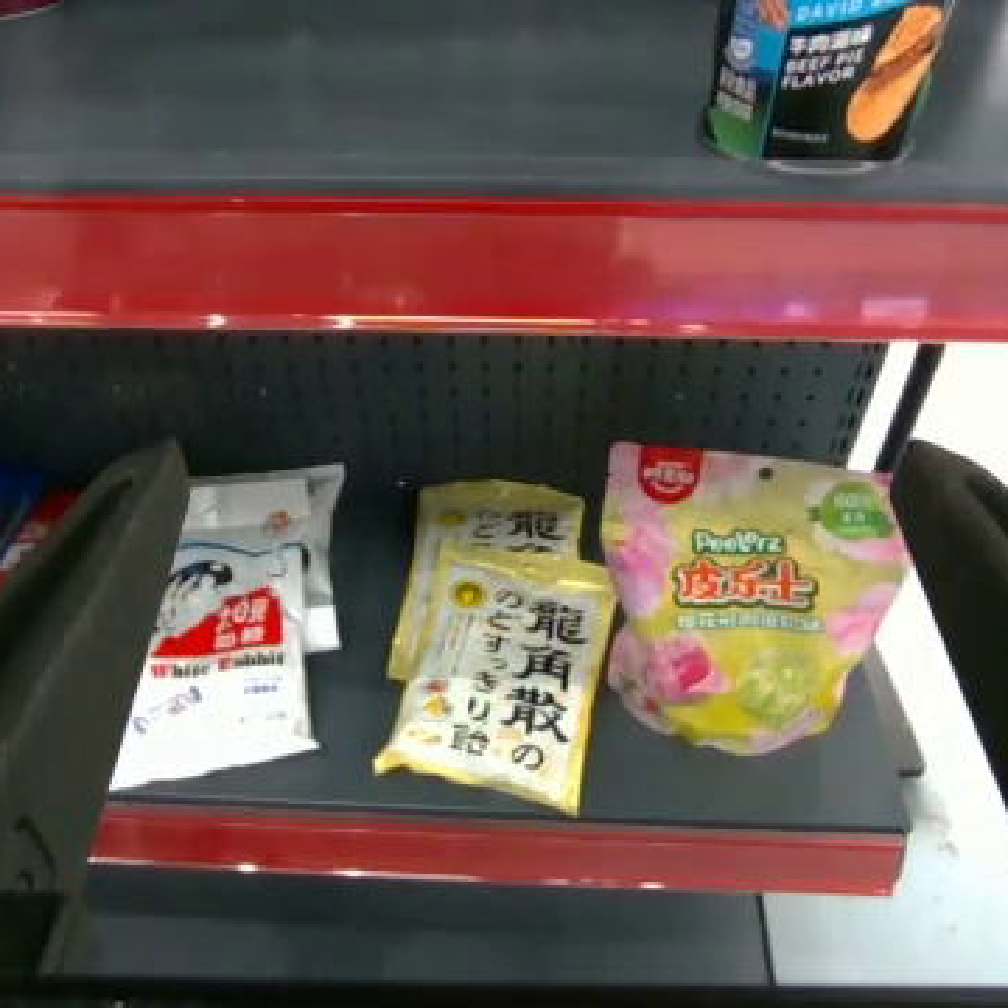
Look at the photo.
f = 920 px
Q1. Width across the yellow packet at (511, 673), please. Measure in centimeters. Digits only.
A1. 12.2

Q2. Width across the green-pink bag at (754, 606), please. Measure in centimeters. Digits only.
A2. 15.3

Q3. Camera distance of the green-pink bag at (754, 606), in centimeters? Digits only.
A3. 54.5

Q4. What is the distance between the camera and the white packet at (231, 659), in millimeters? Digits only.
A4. 623

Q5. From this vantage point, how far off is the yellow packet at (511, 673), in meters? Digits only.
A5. 0.624

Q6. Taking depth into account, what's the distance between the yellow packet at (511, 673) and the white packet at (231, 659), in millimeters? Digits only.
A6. 190

